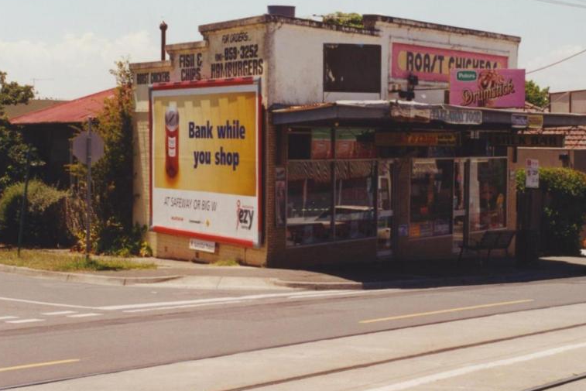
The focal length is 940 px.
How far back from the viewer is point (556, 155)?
117ft

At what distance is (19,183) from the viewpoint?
30532 mm

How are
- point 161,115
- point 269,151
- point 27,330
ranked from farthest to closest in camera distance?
1. point 161,115
2. point 269,151
3. point 27,330

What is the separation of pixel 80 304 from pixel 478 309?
6891mm

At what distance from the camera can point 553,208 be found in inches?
1229

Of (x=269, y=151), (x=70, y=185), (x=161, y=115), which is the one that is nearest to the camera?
(x=269, y=151)

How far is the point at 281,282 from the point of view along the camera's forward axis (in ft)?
65.5

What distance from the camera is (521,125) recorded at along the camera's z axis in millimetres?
23851

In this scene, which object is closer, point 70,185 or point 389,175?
point 389,175

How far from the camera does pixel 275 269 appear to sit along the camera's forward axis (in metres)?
21.8

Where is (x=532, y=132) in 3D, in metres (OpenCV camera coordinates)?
(6.78, -1.79, 26.56)

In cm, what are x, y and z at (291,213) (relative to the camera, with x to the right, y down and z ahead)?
(-4, 42, 2220)

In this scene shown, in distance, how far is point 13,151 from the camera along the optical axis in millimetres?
29399

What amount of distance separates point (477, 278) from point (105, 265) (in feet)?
28.6

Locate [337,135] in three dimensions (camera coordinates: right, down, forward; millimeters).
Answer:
(1073, -1449, 22944)

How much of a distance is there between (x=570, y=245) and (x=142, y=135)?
1458 centimetres

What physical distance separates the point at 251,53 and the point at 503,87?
7.28 meters

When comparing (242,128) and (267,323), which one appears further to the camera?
(242,128)

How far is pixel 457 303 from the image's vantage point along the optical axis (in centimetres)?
1679

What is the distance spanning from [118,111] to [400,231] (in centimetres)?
860

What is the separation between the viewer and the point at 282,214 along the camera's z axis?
21.9m

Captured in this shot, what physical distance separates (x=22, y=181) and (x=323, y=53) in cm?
1303

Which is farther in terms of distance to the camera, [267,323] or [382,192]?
[382,192]
